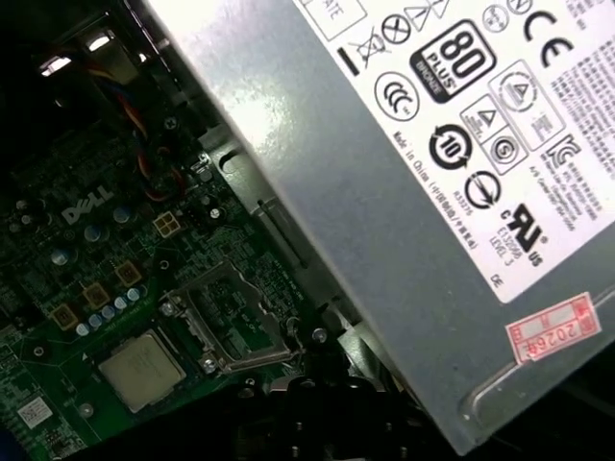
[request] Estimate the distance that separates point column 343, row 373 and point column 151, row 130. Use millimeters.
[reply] 149 mm
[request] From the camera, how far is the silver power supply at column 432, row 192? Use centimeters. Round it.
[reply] 6 cm
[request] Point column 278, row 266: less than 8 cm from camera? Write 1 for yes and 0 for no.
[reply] 0
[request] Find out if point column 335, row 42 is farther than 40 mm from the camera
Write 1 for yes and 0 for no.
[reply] 1
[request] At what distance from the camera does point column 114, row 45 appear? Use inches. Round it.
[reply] 6 in
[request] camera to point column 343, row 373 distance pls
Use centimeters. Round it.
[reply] 13 cm
